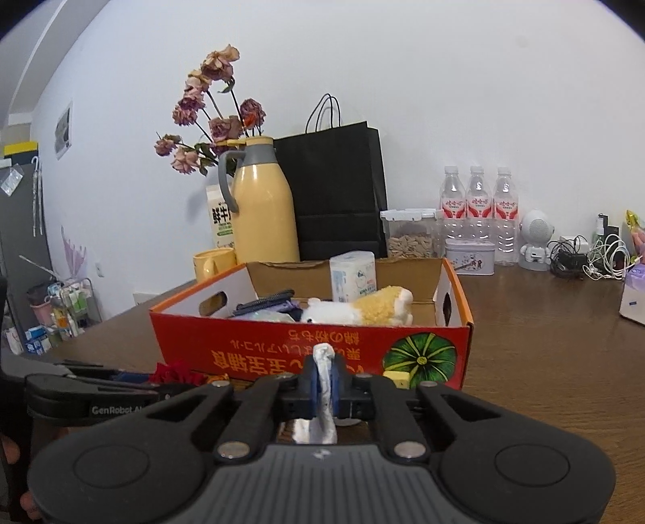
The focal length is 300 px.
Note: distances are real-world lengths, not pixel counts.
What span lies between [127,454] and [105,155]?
165.9 centimetres

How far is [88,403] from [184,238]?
1.020m

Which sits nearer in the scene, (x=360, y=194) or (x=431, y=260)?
(x=431, y=260)

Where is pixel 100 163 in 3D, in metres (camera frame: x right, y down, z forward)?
(-1.172, -0.670, 1.142)

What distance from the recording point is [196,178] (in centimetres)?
91.5

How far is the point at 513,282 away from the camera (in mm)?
484

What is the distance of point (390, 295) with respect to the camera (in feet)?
1.043

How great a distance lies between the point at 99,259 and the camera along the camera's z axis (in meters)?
1.370

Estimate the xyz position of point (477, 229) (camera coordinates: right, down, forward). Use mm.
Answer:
(340, -137, 594)

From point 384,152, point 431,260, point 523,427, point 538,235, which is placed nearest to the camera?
point 523,427

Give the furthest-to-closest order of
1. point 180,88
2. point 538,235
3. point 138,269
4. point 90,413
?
1. point 138,269
2. point 180,88
3. point 538,235
4. point 90,413

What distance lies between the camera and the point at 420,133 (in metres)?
0.617

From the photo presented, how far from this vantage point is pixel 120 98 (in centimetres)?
95.7

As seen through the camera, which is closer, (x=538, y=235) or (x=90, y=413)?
(x=90, y=413)

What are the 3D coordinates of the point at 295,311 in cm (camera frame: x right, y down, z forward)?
(-3.6, 2.6, 38.4)

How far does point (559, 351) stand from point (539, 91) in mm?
628

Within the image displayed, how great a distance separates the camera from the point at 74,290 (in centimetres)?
132.7

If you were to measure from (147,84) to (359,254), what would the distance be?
48.61 inches

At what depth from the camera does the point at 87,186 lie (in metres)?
1.249

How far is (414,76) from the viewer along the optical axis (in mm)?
565

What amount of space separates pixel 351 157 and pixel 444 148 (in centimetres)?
22.9

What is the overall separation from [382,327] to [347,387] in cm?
12.8

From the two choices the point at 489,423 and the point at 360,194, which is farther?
the point at 360,194
